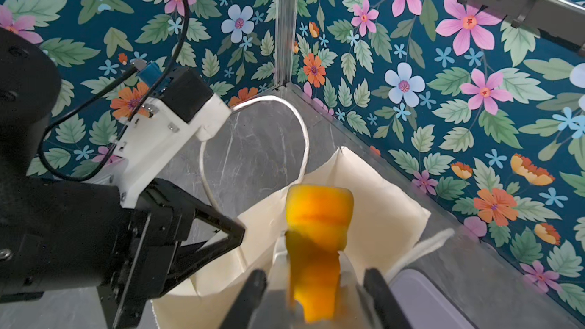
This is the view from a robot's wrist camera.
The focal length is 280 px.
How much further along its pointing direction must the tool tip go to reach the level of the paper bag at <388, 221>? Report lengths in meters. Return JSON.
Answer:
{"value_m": 0.136}
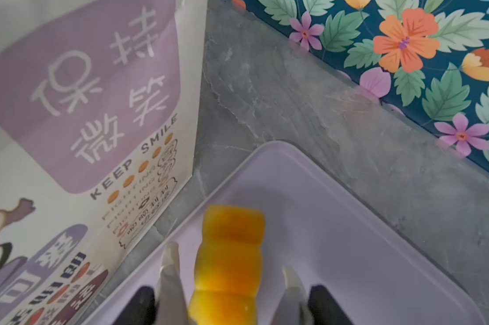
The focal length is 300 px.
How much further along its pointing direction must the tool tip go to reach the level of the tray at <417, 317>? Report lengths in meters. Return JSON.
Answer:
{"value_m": 0.116}
